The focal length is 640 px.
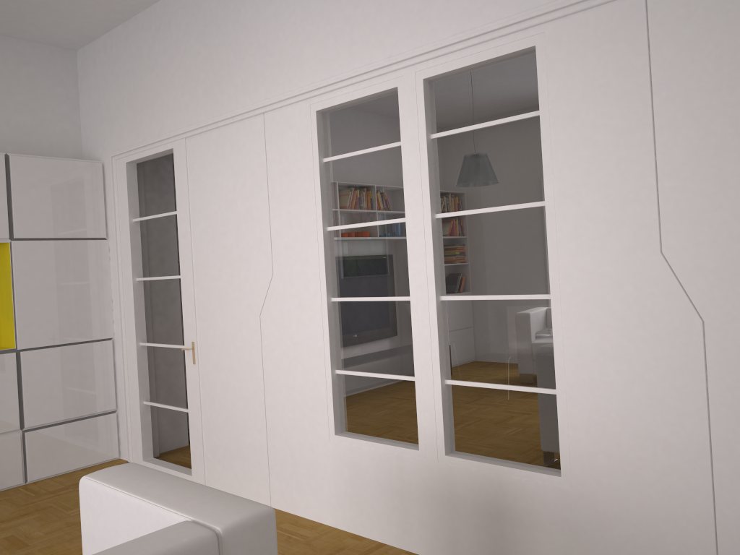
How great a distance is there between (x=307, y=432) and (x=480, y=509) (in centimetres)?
119

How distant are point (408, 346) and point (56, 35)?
159 inches

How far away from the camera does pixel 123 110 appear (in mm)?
5082

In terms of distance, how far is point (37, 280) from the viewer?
16.1 ft

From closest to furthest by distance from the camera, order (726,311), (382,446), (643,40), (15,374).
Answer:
(726,311) < (643,40) < (382,446) < (15,374)

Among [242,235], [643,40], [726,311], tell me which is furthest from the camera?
[242,235]

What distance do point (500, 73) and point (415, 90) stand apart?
45 centimetres

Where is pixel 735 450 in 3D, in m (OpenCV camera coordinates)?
(1.30, 0.66, 2.28)

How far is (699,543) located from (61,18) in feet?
17.2

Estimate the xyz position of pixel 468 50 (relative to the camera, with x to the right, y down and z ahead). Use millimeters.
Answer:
(454, -985, 2950)

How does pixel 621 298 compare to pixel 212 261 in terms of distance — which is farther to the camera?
pixel 212 261

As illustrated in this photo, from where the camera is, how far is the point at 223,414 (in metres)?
4.33

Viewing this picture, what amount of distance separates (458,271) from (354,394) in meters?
0.99

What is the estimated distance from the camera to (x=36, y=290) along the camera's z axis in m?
4.89

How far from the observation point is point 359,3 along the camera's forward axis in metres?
3.38

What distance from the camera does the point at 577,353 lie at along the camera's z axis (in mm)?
2654

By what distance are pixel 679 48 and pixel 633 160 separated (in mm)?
429

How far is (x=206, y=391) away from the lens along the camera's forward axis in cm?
446

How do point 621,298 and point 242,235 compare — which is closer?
point 621,298

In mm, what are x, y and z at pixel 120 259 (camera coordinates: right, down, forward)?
(-2017, -35, 5176)

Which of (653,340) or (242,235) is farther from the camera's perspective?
(242,235)

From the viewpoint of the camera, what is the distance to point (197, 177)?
4436 mm

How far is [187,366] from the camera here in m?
4.59
